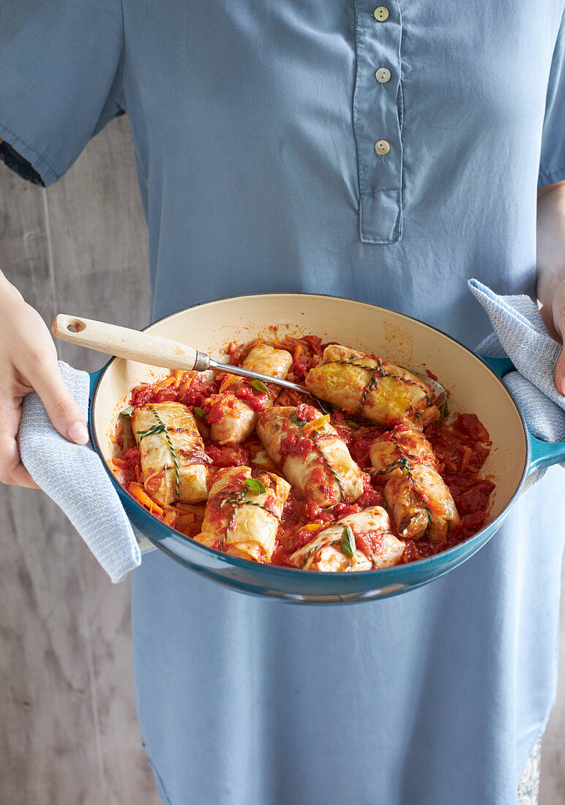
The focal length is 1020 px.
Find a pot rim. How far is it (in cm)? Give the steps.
Pixel: (298, 569)
Endpoints: (91, 440), (526, 476)
Size in pixels = sqrt((526 - 91)^2 + (476 - 440)^2) = 436 px
Physical size ≈ 26.6 cm
Depth = focal length * physical size / size in pixels = 1020 * 26.6 / 436 = 62.2 cm
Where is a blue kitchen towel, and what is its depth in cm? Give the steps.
Pixel: (79, 481)
Endpoints: (34, 393), (126, 574)
Size in pixels = sqrt((126 - 34)^2 + (574 - 393)^2) = 203 px
Physical size ≈ 12.8 cm
Depth = focal length * physical size / size in pixels = 1020 * 12.8 / 203 = 64.3 cm
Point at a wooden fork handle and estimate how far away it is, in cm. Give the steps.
Pixel: (128, 344)
Endpoints: (53, 324), (208, 364)
Size in pixels = sqrt((208 - 53)^2 + (364 - 324)^2) = 160 px
Physical size ≈ 11.2 cm
Depth = focal length * physical size / size in pixels = 1020 * 11.2 / 160 = 71.4 cm
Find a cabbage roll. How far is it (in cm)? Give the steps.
Pixel: (372, 388)
Endpoints: (314, 368), (439, 415)
Size in pixels = sqrt((439 - 314)^2 + (415 - 368)^2) = 134 px
Physical size ≈ 10.2 cm
Depth = focal length * physical size / size in pixels = 1020 * 10.2 / 134 = 77.6 cm
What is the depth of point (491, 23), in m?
0.773
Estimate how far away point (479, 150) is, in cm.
79.5
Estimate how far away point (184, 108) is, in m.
0.785
